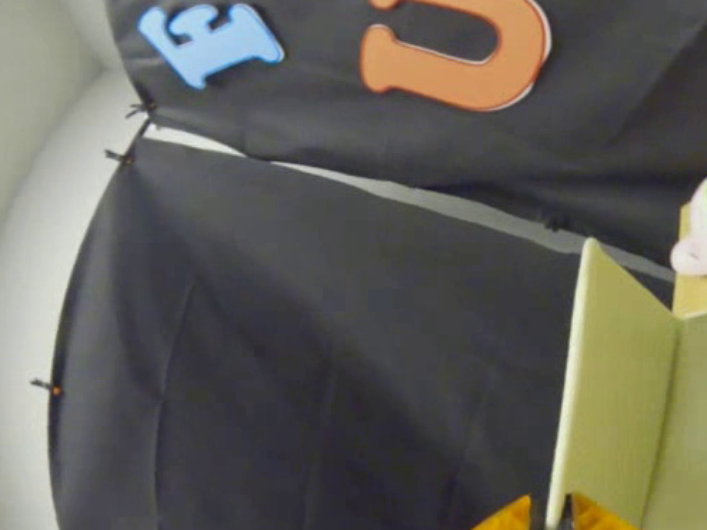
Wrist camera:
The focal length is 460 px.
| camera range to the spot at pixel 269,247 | 1010 mm. |
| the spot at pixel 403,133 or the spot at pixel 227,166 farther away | The spot at pixel 227,166. |
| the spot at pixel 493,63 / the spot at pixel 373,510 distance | 912 mm. |
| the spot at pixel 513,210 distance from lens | 973 mm. |
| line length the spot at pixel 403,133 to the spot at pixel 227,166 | 481 mm. |
